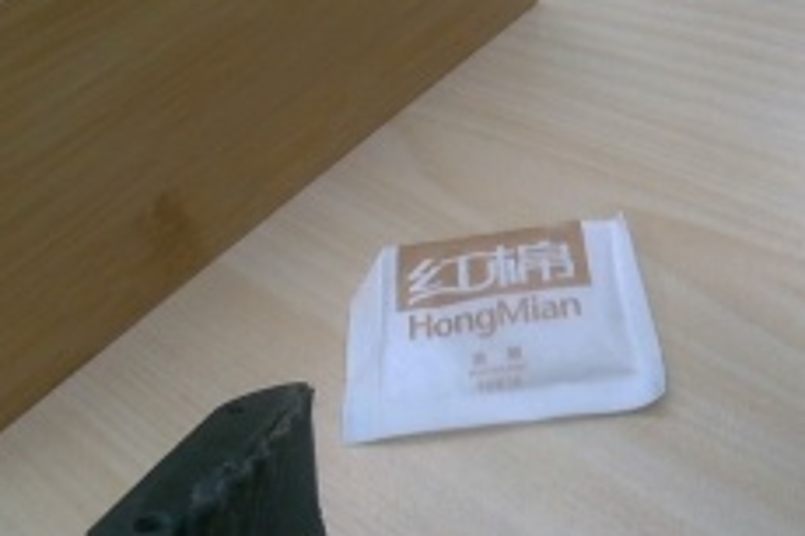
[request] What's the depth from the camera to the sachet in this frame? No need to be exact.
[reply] 164 mm
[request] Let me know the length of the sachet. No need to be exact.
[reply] 68 mm
